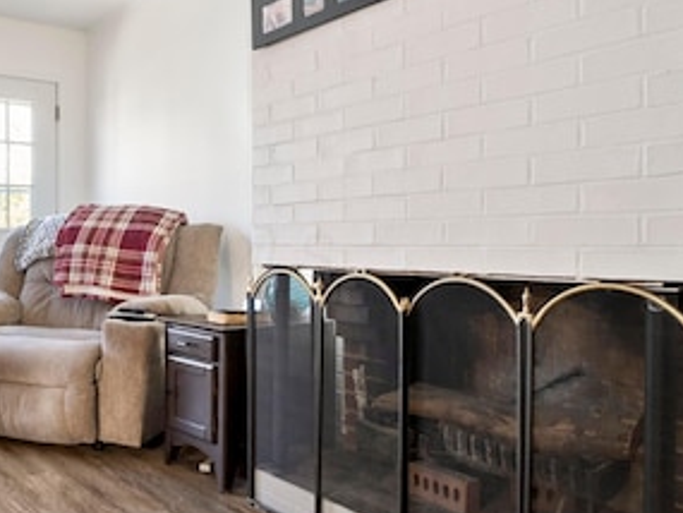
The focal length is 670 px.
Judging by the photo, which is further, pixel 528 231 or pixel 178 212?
pixel 178 212

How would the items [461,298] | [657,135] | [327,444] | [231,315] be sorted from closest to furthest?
[657,135] → [461,298] → [327,444] → [231,315]

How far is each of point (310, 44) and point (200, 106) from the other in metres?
1.67

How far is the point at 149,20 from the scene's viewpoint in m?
3.90

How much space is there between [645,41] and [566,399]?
69 cm

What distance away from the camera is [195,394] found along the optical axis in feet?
7.71

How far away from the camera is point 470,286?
5.26 feet

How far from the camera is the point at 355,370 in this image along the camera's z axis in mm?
1852

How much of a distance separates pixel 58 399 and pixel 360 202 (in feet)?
4.88

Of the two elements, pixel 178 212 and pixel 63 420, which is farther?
pixel 178 212

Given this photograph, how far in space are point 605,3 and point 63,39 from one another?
398 cm

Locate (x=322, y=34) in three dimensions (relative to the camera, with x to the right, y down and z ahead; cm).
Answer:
(-7, -65, 200)

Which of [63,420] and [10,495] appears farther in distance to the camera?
[63,420]

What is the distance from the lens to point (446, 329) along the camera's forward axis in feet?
5.46

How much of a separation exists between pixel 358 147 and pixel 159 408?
142cm

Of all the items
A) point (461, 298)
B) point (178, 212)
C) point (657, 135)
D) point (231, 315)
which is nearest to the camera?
point (657, 135)

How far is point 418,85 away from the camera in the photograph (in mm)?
1751

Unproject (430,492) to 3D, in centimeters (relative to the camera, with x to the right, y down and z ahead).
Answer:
(19, 57, 170)

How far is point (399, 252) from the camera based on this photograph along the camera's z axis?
181 cm

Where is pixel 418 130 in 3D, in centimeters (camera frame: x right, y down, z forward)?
(17, -31, 176)

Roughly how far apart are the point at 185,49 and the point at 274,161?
72.2 inches

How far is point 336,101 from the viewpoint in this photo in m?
1.96

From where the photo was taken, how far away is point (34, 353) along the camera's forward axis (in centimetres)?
250
